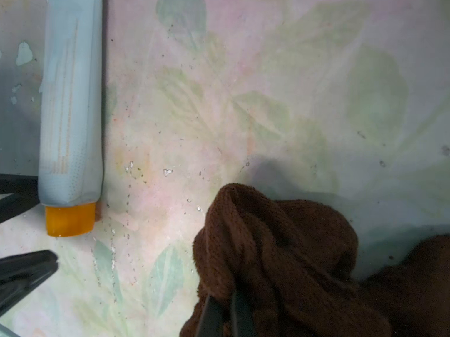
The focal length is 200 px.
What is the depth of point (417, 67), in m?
0.10
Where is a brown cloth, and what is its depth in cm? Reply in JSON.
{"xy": [282, 247], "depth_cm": 9.1}
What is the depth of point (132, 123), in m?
0.14
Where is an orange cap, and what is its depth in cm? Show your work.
Pixel: (68, 221)
Edge pixels: (70, 207), (72, 236)
Apparent size = √((72 - 70)² + (236 - 207)²) = 29 px
Actual size ≈ 2.0 cm
Depth = focal length · actual size / apparent size = 200 · 2.0 / 29 = 13.8 cm
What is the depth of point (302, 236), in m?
0.10
